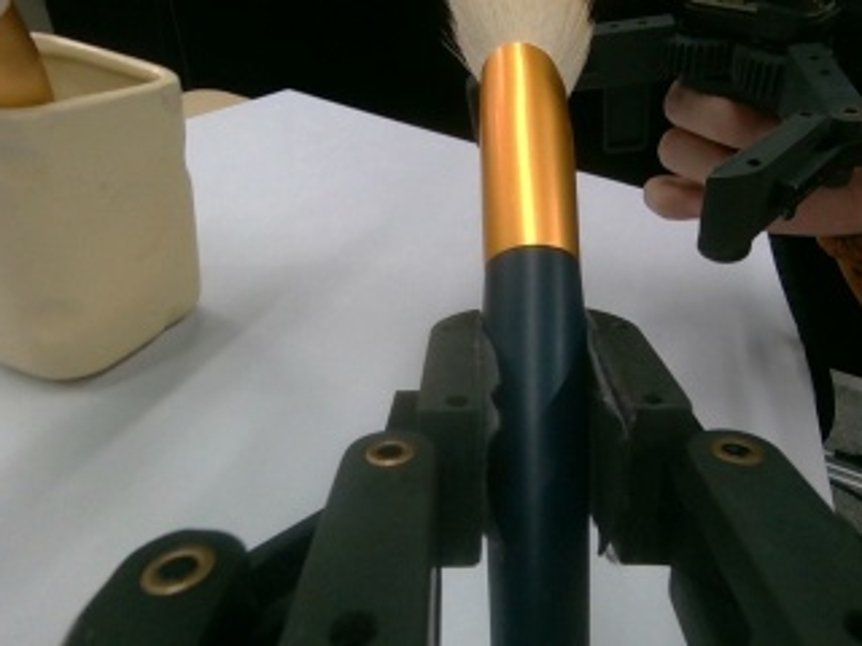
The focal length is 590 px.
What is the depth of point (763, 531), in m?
0.052
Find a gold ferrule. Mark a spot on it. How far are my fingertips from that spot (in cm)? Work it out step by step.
Where the fingertips would meet: at (524, 362), depth ≈ 11.4 cm
Gold ferrule: at (523, 111), depth ≈ 9.5 cm
Forward = object depth − fingertip depth = 9.5 − 11.4 = -1.9 cm
Right of the fingertips ≈ -0.2 cm
Down from the fingertips ≈ -4.2 cm
Distance = √(forward² + right² + down²) = √((-1.9)² + (-0.2)² + (-4.2)²) = 4.6 cm
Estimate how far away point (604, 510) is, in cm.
7.5
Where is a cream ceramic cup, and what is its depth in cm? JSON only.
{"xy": [52, 265], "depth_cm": 19.6}
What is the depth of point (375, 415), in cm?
24.6
